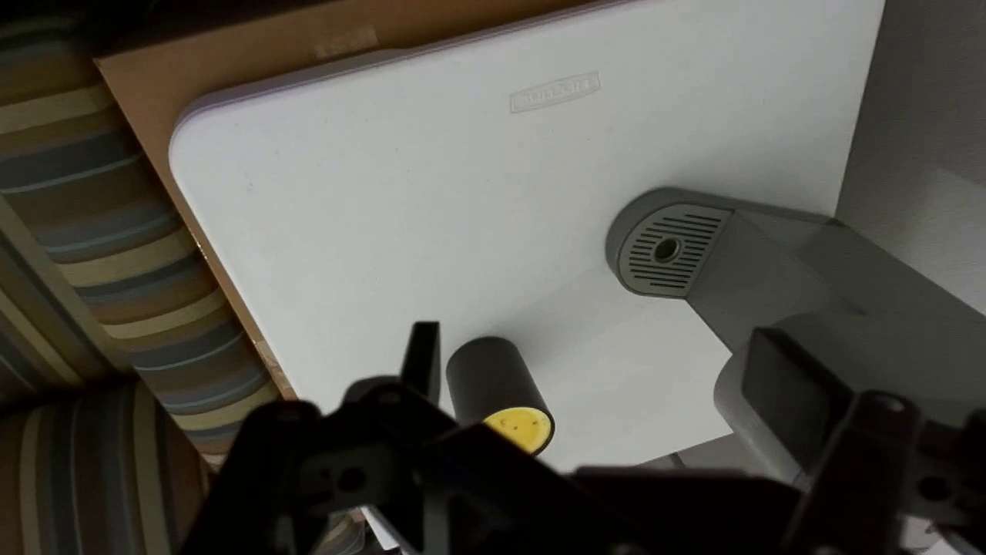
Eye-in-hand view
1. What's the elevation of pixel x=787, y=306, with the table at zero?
147 mm.
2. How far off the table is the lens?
441 mm.
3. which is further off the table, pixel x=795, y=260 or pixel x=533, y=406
Pixel x=795, y=260.
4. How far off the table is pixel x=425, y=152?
0 mm.
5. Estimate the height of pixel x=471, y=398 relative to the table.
73 mm.
